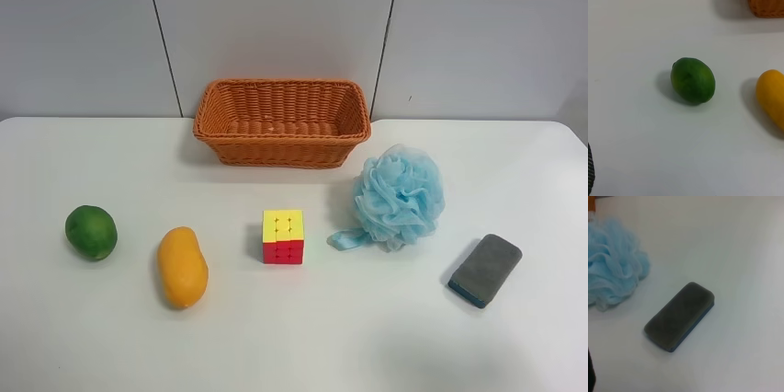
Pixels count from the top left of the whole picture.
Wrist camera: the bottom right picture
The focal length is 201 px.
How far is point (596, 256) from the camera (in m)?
0.264
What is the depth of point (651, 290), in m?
0.325
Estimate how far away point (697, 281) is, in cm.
33.5
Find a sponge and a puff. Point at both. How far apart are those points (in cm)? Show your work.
Sponge: pixel (678, 316), depth ~ 27.9 cm
Puff: pixel (606, 263), depth ~ 27.2 cm
Offset in the image plane ~ 12.0 cm
Depth offset = 27.9 - 27.2 = 0.7 cm
Distance = sqrt(offset in the image plane**2 + depth offset**2) = sqrt(12.0**2 + 0.7**2) = 12.0 cm
